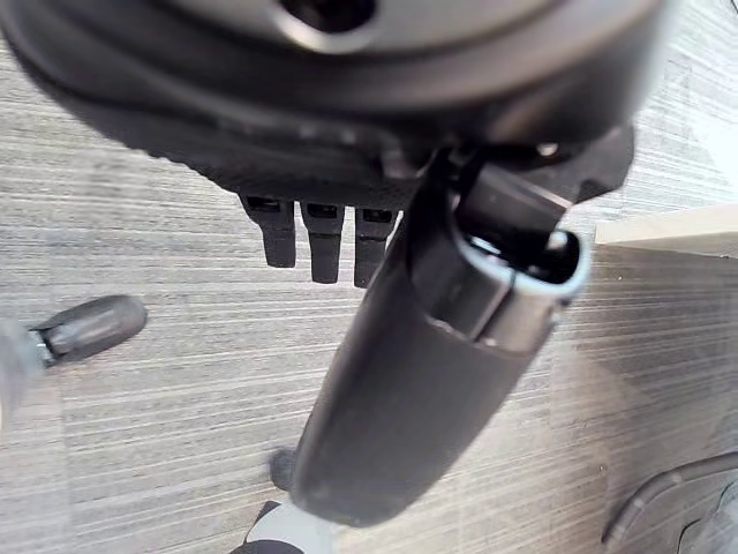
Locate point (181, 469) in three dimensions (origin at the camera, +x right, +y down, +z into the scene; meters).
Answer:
(-0.331, 0.292, 0.574)

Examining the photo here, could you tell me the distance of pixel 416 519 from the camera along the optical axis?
75.7cm

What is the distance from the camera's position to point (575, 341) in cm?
94.2

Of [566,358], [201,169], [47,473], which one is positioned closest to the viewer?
[201,169]

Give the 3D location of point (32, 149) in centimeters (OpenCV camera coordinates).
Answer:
(-49.6, -19.8, 48.8)

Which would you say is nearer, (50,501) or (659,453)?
(50,501)

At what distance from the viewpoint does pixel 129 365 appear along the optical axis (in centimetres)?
54.3

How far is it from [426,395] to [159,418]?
64.5 cm

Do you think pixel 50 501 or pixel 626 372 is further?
pixel 626 372

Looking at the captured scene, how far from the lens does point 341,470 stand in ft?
0.246

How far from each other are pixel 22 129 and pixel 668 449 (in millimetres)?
1756

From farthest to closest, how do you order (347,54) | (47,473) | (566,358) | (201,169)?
(566,358)
(47,473)
(201,169)
(347,54)

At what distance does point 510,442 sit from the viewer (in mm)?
858

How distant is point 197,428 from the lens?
0.581 metres

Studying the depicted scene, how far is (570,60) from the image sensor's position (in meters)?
0.041

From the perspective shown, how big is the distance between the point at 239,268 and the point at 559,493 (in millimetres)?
982

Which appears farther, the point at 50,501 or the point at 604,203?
the point at 604,203

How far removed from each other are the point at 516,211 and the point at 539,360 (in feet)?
3.050

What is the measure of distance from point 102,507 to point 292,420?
11.82 inches

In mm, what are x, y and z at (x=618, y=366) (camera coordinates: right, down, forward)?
(681, 222, 1023)

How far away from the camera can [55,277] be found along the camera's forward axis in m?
0.508

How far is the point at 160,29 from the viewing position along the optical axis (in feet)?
0.128

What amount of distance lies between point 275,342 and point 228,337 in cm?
7.6
